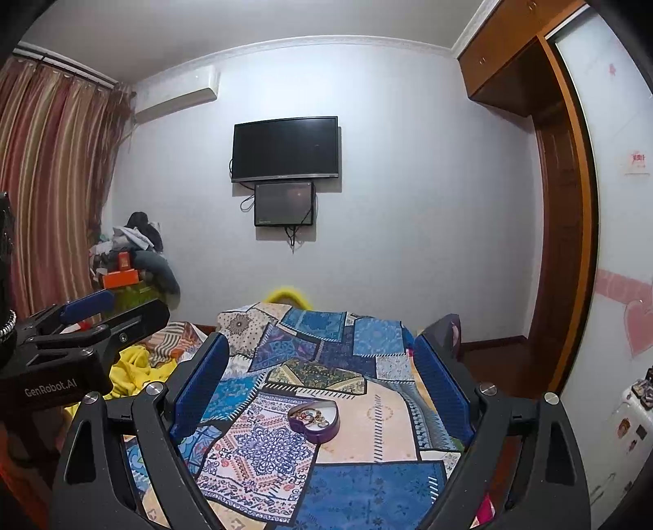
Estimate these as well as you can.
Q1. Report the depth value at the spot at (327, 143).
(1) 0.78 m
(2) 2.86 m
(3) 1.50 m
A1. 3

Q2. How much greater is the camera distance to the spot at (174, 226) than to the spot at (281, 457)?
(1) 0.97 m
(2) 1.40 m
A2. 2

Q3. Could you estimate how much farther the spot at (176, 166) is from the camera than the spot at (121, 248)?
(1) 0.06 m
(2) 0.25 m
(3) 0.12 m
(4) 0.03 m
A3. 2

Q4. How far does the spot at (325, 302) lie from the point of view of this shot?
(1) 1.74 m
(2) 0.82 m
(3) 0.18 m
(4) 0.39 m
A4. 1

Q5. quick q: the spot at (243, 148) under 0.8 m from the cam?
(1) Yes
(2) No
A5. 2

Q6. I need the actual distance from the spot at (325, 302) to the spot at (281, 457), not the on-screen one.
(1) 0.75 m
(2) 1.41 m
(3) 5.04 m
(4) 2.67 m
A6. 2

